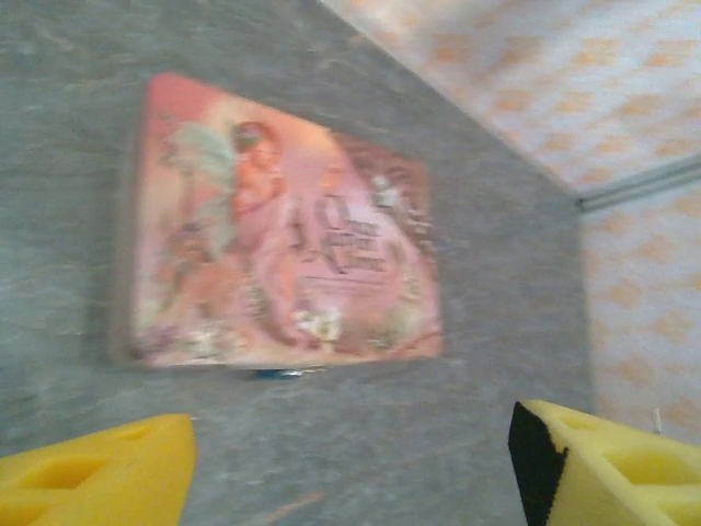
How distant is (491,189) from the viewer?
63.7cm

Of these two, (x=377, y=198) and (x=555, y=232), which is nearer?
(x=377, y=198)

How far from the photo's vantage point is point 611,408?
29.68 inches

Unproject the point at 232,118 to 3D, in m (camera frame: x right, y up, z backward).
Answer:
(-0.074, 0.096, -0.284)

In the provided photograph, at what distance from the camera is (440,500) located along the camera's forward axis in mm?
442

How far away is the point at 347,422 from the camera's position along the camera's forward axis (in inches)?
15.45

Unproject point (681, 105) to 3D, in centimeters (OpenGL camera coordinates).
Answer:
(50.5, 23.8, -64.1)

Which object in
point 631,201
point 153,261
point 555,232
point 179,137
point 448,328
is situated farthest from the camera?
point 631,201

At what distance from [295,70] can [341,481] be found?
400mm

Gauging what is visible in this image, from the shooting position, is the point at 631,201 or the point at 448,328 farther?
the point at 631,201

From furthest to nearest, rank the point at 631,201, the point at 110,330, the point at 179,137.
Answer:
the point at 631,201
the point at 110,330
the point at 179,137

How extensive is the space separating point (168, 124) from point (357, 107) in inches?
11.11

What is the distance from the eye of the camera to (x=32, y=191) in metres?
0.279

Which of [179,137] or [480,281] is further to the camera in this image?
[480,281]

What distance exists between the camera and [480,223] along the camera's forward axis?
0.598 metres

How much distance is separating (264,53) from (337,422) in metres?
0.361

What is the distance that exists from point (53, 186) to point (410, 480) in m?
0.396

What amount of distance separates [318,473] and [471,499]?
8.31 inches

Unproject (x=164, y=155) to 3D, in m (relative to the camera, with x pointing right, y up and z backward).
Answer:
(-0.105, 0.064, -0.250)

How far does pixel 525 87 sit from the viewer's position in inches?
24.94

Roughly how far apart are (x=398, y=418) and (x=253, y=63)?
376 millimetres

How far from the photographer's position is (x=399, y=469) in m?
0.417

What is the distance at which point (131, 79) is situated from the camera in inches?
13.25
